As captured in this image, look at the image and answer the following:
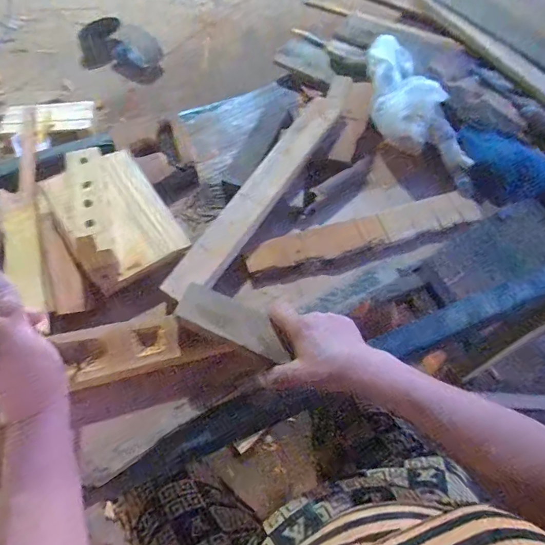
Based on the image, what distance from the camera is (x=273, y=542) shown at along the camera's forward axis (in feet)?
1.218

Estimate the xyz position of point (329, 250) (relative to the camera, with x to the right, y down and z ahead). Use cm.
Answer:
(7.6, -3.0, 53.7)

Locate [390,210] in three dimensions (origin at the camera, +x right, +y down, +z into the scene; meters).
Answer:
(0.160, -0.084, 0.550)

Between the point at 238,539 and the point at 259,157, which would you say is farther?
the point at 259,157

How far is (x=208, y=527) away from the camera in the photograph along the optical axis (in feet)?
1.552

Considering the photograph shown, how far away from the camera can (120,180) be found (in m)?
0.555

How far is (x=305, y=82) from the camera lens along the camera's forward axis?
2.358 ft

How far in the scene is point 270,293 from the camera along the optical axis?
50.5 cm

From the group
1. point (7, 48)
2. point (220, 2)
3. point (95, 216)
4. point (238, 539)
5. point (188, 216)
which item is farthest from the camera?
point (220, 2)

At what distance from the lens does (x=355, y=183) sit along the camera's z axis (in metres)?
0.590

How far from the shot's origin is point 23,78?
6.268 feet

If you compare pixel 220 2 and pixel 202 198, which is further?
pixel 220 2

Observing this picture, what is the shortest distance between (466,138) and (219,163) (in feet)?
1.331

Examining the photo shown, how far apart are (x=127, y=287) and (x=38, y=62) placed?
1.988 metres

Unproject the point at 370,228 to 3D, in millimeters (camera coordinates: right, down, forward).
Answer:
(131, -60, 545)

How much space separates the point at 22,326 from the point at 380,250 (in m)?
0.411

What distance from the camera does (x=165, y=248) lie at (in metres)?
0.513

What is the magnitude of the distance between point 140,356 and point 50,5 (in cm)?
223.8

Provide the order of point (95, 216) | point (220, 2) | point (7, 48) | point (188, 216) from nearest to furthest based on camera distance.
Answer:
point (95, 216) < point (188, 216) < point (7, 48) < point (220, 2)

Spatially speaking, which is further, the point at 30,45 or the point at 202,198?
the point at 30,45

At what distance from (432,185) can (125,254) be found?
0.447 meters

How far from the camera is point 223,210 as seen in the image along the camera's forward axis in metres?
0.542

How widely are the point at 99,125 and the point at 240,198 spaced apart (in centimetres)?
151.4
